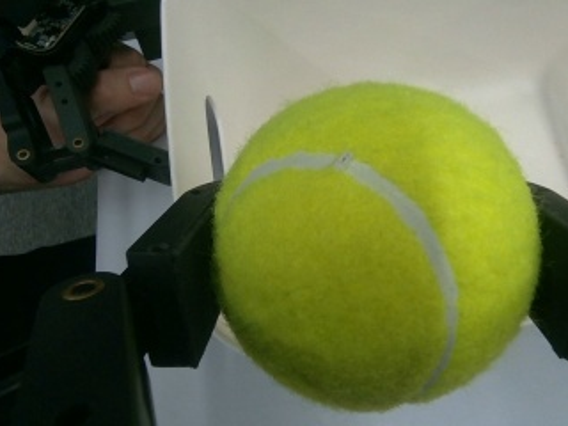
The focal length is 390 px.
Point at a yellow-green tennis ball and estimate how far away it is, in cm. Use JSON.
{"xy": [377, 245], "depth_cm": 6.2}
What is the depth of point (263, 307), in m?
0.069
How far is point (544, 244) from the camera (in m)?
0.086
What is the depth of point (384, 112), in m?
0.068
